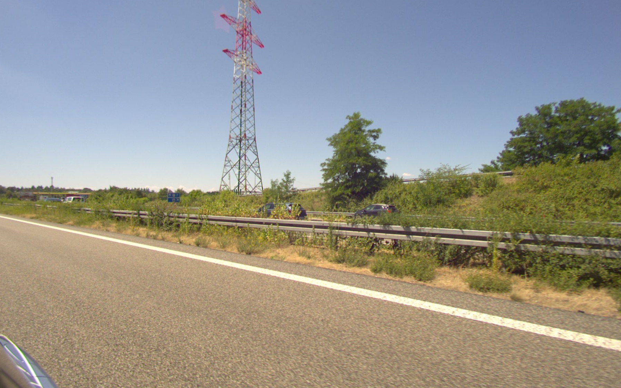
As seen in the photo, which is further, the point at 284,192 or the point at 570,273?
the point at 284,192

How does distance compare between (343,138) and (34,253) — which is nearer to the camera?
(34,253)

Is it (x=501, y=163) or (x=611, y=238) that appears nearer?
(x=611, y=238)

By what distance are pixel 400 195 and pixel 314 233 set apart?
29.7 meters

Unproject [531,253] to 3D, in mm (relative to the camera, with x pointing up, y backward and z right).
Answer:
(-1024, -6229, 3902)

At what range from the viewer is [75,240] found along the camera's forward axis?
12004 mm

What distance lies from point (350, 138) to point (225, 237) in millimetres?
31342

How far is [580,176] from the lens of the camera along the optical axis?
28.3m

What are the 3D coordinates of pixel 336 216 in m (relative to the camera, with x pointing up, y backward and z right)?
(-0.60, -9.48, 0.71)

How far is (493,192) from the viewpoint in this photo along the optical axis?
109ft

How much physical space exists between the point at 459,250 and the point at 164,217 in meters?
12.1

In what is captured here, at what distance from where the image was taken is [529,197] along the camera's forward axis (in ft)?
97.2

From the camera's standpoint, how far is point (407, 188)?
123 feet

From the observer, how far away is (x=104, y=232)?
595 inches

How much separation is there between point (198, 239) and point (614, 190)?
28.8 meters

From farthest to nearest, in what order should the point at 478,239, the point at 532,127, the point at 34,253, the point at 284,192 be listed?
the point at 284,192, the point at 532,127, the point at 34,253, the point at 478,239

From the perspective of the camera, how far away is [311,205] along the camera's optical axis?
46418mm

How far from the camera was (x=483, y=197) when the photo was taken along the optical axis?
33.7m

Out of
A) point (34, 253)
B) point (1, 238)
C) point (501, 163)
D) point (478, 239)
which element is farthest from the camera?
point (501, 163)

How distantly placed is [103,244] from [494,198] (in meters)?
30.7

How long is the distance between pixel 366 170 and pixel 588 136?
79.6ft

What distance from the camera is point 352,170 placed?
128ft

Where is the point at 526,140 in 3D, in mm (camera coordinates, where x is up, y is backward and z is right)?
(6047, -40745, 25052)
